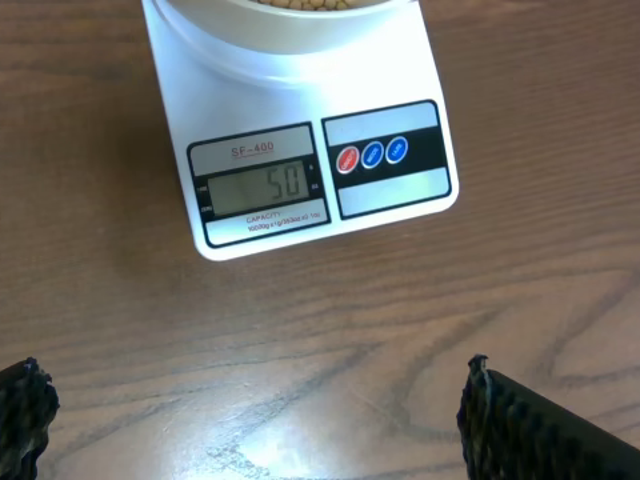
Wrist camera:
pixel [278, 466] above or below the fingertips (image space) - below
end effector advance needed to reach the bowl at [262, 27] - 10.7cm
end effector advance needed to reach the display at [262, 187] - 14.4cm
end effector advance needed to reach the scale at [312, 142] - 15.8cm
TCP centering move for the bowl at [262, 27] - right by 0.1cm; up by 7.3cm
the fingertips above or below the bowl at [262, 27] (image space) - below
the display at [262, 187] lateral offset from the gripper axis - right by 0.1cm
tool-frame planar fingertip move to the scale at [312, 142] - right by 2.8cm; up by 1.8cm
